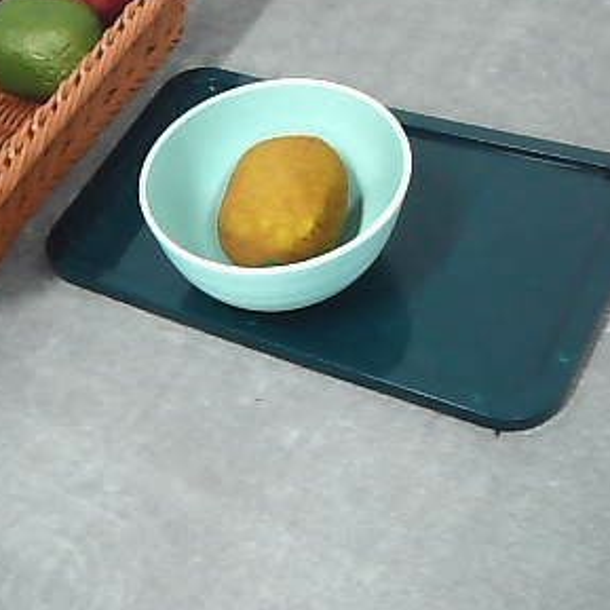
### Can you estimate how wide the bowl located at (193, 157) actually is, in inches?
4.6

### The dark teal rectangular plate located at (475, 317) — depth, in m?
0.427

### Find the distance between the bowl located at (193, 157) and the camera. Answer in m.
0.451

